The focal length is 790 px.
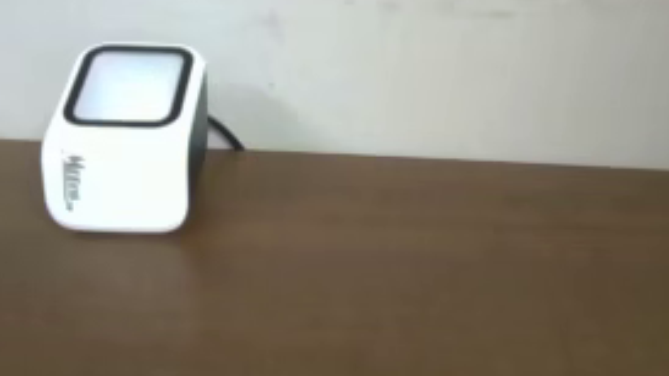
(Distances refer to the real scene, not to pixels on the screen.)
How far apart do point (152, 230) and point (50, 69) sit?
199 mm

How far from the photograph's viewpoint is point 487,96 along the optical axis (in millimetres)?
611

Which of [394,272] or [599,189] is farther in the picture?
[599,189]

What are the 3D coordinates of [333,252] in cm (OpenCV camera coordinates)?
(0.0, 4.1, 49.3)

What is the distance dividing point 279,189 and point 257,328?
0.566ft

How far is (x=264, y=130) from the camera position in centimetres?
63.7

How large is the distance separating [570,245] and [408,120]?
17.5cm

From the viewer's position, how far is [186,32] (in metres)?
0.61

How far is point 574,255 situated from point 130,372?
278 mm

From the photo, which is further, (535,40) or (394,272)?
(535,40)

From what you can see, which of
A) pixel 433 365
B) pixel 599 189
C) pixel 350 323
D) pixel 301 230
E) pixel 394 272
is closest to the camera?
pixel 433 365

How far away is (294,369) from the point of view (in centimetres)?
38.8

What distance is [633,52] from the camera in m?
0.59

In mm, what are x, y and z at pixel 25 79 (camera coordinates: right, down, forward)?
(-239, -83, 633)

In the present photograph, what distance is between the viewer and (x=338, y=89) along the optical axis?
617 millimetres

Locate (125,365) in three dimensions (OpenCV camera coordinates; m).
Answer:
(-0.103, 0.088, 0.391)

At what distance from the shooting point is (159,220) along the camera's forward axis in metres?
0.50

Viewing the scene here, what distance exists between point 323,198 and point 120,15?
0.682 ft

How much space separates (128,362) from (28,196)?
0.21 m

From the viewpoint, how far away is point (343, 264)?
48.0 cm

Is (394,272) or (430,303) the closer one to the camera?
(430,303)

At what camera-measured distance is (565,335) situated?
416 millimetres

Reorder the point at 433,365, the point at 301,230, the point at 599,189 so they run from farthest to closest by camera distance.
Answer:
the point at 599,189 → the point at 301,230 → the point at 433,365
